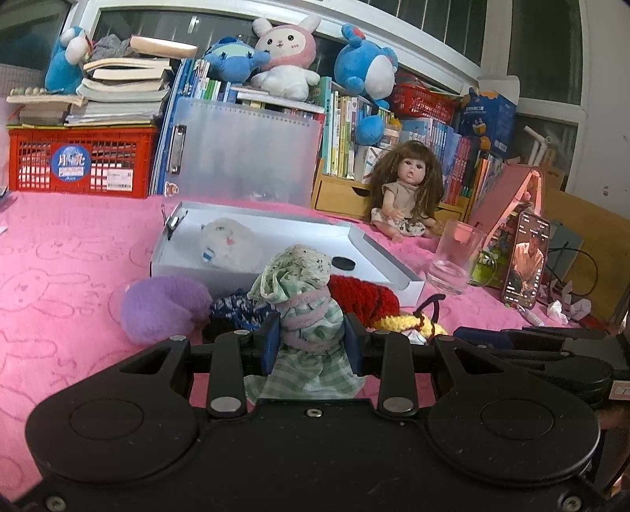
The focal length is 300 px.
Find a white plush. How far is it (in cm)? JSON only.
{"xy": [228, 246], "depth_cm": 31.2}
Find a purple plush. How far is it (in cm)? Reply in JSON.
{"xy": [158, 308], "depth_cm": 18.4}
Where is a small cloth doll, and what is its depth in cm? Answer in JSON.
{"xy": [405, 185], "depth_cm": 65.8}
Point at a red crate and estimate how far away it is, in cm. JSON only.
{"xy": [121, 150], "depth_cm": 47.2}
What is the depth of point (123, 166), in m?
0.485
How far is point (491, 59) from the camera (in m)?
0.833
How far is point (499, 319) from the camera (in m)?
0.365
